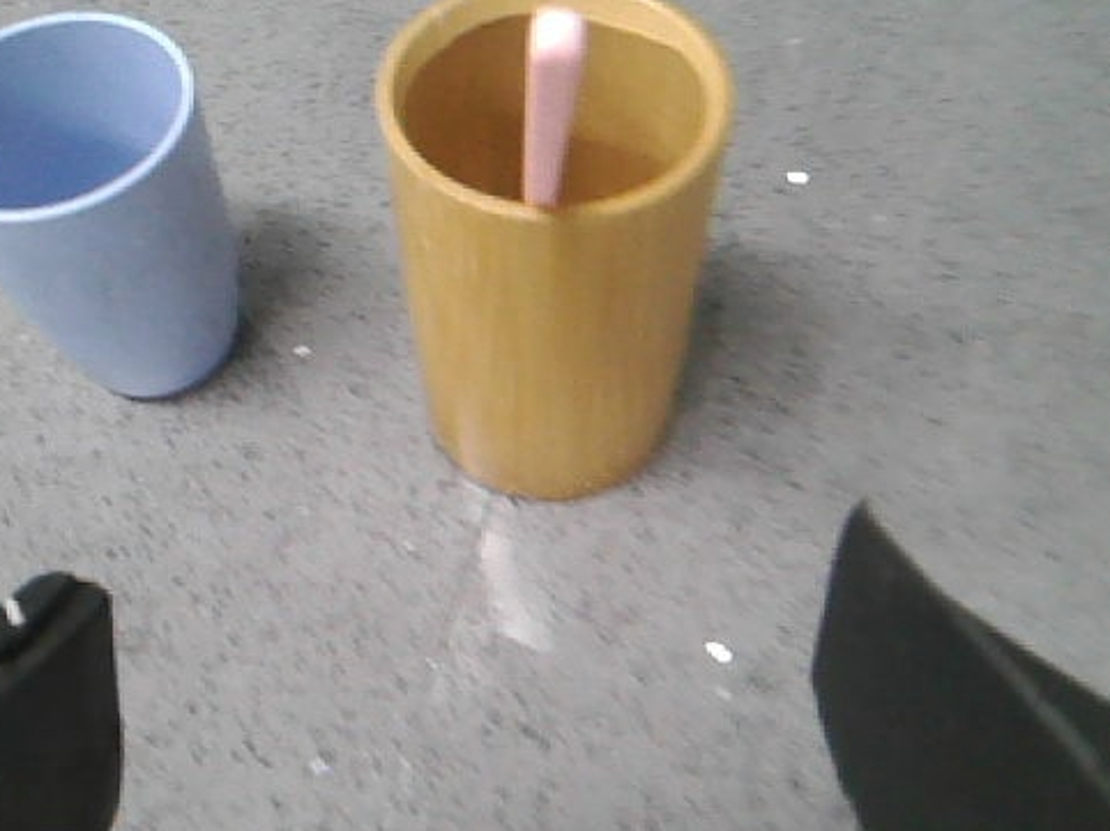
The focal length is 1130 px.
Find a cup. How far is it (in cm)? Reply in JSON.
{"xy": [54, 141], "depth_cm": 35.1}
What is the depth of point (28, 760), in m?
0.095
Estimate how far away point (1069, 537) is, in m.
0.325
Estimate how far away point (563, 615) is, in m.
0.322
